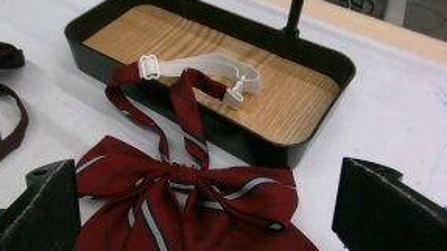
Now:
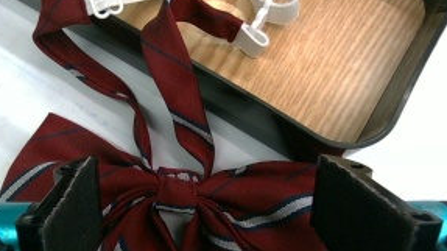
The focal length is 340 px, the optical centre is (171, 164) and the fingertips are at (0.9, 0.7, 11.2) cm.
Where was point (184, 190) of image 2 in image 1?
[188, 173]
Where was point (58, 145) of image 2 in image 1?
[110, 151]
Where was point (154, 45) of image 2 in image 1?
[176, 92]
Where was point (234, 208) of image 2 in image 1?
[220, 185]
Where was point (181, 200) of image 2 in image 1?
[186, 179]
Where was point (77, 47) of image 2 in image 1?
[127, 100]
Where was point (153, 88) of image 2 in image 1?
[172, 125]
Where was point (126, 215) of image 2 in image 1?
[151, 187]
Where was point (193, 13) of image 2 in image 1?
[200, 82]
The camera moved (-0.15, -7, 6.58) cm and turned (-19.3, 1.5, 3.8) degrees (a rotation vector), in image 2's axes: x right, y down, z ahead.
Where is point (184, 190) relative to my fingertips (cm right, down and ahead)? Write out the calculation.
Match in image 1: (188, 173)
Lens distortion: small
Without the rotation = (188, 173) rotated by (19.3, -1.5, -3.8) degrees = (176, 54)
Disparity in y = 54 − 190 = -136 px
Pixels from centre = 54 − 164 = -110 px
Depth = (focal length × move down − pixels from centre × move ahead) / disparity = (340 × (-7) − (-110) × 6.58) / (-136) = (-2380 − (-723.8)) / (-136) = -1656.2 / (-136) = 12.2 cm
Right of the camera = (x − centre x) × depth / focal length = (184 − 171) × 12.2 / 340 = 0.5 cm
Down from the camera = (y − centre y) × depth / focal length = (190 − 164) × 12.2 / 340 = 0.9 cm
Offset = (right, down, depth) − fingertips = (0.5, 0.9, 12.2) − (0.9, 0.7, 11.2) = (-0.4, 0.2, 1.0) cm
Between the fingers? maybe
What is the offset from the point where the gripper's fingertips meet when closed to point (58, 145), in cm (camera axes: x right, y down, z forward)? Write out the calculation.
Match in image 1: (110, 151)
Lens distortion: small
Without the rotation = (110, 151) rotated by (19.3, -1.5, -3.8) degrees = (91, 35)
Disparity in y = 35 − 145 = -110 px
Pixels from centre = 35 − 164 = -129 px
Depth = (focal length × move down − pixels from centre × move ahead) / disparity = (340 × (-7) − (-129) × 6.58) / (-110) = (-2380 − (-848.82)) / (-110) = -1531.18 / (-110) = 13.9 cm
Right of the camera = (x − centre x) × depth / focal length = (58 − 171) × 13.9 / 340 = -4.6 cm
Down from the camera = (y − centre y) × depth / focal length = (145 − 164) × 13.9 / 340 = -0.8 cm
Offset = (right, down, depth) − fingertips = (-4.6, -0.8, 13.9) − (0.9, 0.7, 11.2) = (-5.5, -1.5, 2.7) cm
Between the fingers? no
